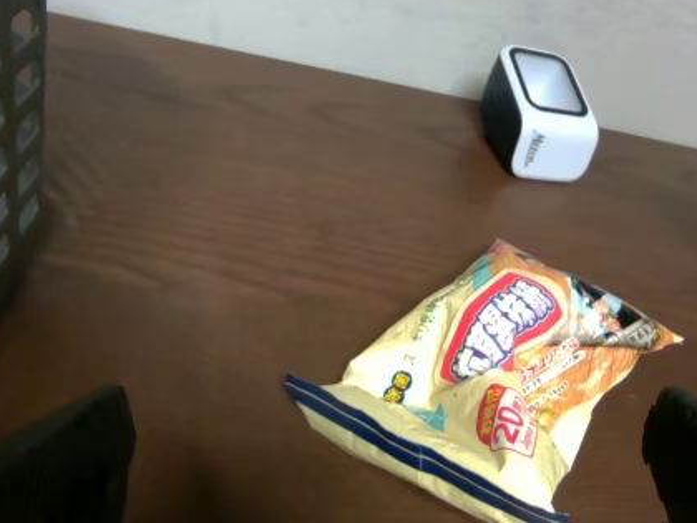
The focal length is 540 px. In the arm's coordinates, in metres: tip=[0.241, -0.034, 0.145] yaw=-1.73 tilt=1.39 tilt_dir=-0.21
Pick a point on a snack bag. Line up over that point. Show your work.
Snack bag: at (460, 404)
Where the gripper would land: below the image
Offset right in the image ≈ 0.070 m
Offset up in the image ≈ 0.097 m
Image right, in the arm's axes = (cos(yaw), sin(yaw)) = (cos(-1.73), sin(-1.73)) = (-0.159, -0.987)
Image up, in the arm's axes = (-sin(yaw), cos(yaw)) = (0.987, -0.159)
Move = offset right * image right + offset up * image up = 0.070 * (-0.159, -0.987) + 0.097 * (0.987, -0.159) = (0.085, -0.085) m
Goal = tip + move = (0.241, -0.034) + (0.085, -0.085) = (0.326, -0.119) m
Length of the move = sqrt(0.085^2 + (-0.085)^2) = 0.120 m
Lined up before the move (within 0.02 m)? 0.120 >= 0.02, so no
